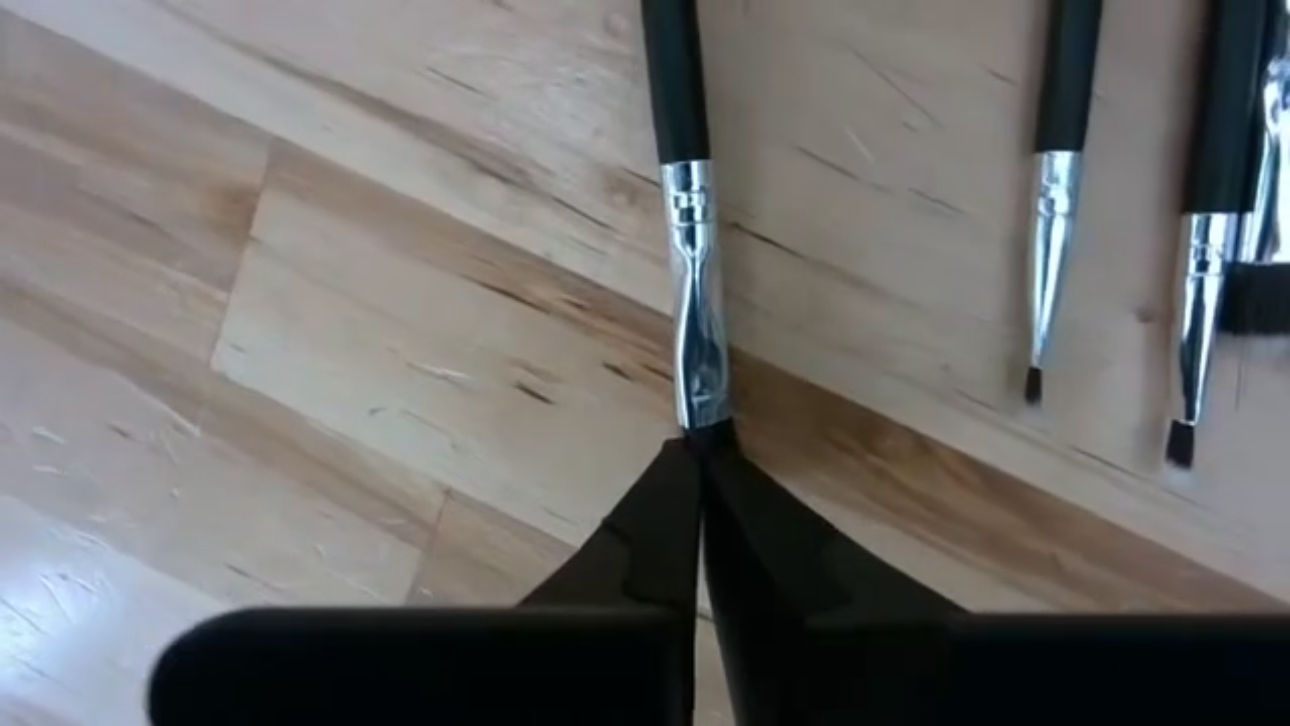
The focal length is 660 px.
Operator: Suppose the camera faces due south. Is the thin dark-handled paintbrush at (1230, 117) on the east or west side of the silver ferrule at (688, 174)?
Robot: west
Operator: Splitting the picture with one vertical line so the thin dark-handled paintbrush at (1230, 117) and the silver ferrule at (688, 174) land on different sides, which side gets the silver ferrule at (688, 174): right or left?
Robot: left
